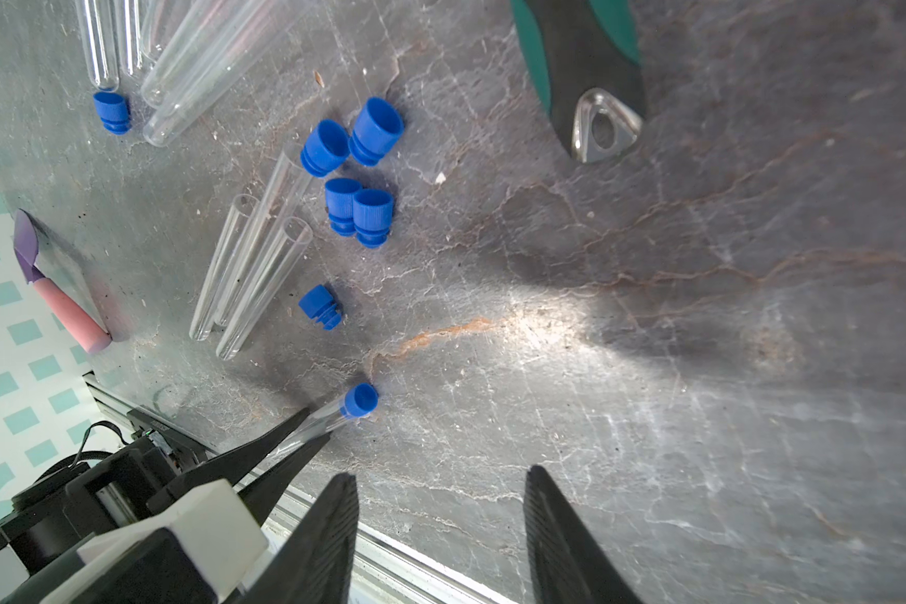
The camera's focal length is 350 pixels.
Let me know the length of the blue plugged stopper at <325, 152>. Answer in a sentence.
The maximum extent of the blue plugged stopper at <325, 152> is roughly 2 centimetres.
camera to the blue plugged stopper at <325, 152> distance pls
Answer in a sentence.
The image puts the blue plugged stopper at <325, 152> at a depth of 14 centimetres.
